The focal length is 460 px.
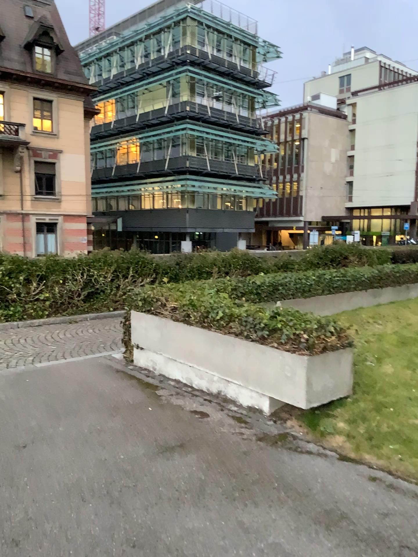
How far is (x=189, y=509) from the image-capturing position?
8.43 ft

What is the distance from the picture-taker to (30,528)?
2422 mm

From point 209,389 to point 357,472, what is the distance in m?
1.93

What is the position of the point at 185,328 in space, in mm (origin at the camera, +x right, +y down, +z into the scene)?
(-240, 585, 4809)

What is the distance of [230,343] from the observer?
14.0 ft

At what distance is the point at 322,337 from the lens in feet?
12.5

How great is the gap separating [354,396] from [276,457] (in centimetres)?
118

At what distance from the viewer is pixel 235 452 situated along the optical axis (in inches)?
127

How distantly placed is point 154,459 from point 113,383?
5.95 ft

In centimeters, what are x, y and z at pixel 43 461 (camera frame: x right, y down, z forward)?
(-112, 128, 314)

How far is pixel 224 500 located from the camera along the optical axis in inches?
104

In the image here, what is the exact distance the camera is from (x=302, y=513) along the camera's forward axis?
2494mm

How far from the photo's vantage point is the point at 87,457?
3.19 meters

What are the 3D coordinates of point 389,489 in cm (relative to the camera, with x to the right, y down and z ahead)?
(106, 127, 271)

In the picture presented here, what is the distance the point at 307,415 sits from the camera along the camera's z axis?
3779mm
